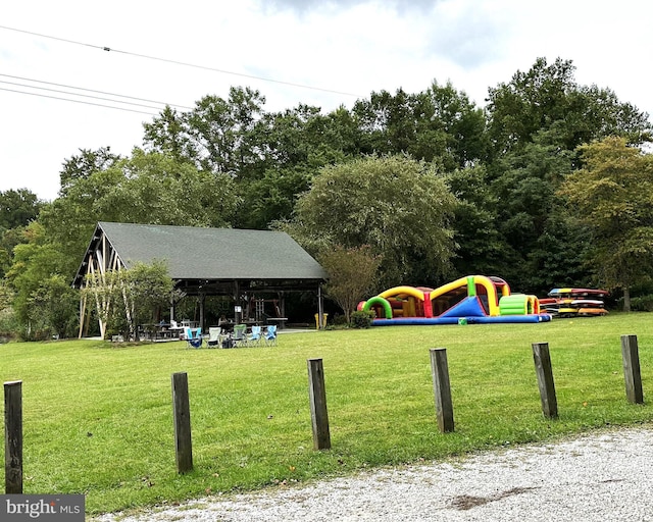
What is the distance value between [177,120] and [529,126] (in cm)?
2758

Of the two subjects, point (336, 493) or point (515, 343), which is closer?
point (336, 493)

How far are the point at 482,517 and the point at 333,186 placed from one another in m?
29.3

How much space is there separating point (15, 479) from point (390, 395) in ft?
15.7

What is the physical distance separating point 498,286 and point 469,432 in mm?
21299

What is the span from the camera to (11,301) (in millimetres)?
37094

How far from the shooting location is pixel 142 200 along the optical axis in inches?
1344

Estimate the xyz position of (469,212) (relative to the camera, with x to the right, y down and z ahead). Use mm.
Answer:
(8314, -2811, 34688)

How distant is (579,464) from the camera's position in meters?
4.73

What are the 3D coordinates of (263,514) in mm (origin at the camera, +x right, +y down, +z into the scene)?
(-417, 1687, 3979)

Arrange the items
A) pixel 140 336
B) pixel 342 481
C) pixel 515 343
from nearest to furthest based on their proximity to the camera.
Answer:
1. pixel 342 481
2. pixel 515 343
3. pixel 140 336

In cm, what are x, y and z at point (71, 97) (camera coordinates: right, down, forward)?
(-725, -466, 1703)

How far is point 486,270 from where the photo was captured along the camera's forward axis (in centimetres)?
3534

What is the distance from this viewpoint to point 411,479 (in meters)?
4.56

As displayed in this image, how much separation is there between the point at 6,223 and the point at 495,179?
5804 centimetres

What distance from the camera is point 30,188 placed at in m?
75.8

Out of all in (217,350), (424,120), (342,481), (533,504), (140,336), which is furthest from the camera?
(424,120)

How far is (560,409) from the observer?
22.1ft

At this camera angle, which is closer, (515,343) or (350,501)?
(350,501)

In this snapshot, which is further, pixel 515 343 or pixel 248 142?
pixel 248 142

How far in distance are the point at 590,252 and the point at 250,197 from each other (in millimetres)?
21839

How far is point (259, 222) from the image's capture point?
40.8 m

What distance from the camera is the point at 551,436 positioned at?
5684 millimetres
